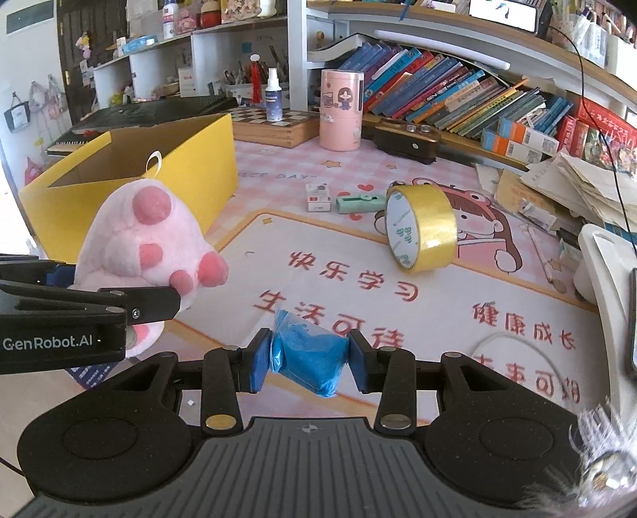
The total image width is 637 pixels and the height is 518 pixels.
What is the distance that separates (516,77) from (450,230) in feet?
1.93

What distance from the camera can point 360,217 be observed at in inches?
14.68

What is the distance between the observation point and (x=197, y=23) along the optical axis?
2.157ft

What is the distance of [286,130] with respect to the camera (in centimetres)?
54.6

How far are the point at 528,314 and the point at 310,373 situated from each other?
26.5 cm

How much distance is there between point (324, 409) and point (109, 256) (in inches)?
6.63

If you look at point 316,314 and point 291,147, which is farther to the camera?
point 291,147

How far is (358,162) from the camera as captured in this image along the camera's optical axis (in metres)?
0.51

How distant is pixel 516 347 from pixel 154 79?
56.46 inches

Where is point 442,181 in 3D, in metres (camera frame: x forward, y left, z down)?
(0.468, -0.234, -0.145)

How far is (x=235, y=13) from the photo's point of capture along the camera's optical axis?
0.53 m

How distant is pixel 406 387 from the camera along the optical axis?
7.1 centimetres

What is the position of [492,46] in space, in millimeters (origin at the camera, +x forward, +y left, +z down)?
(464, -445, -527)

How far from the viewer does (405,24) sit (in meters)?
0.50

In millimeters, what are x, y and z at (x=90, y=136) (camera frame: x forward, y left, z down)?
(802, 799, -474)

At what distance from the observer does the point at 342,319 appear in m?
0.25

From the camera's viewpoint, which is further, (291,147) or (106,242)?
(291,147)

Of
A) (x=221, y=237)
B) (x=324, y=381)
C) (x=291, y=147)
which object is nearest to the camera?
(x=324, y=381)

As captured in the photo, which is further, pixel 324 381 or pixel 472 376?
pixel 324 381

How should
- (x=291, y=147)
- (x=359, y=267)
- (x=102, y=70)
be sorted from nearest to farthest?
1. (x=359, y=267)
2. (x=291, y=147)
3. (x=102, y=70)

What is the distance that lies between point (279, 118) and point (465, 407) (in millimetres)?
619

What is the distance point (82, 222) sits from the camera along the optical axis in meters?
0.25

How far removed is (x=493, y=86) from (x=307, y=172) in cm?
48.7
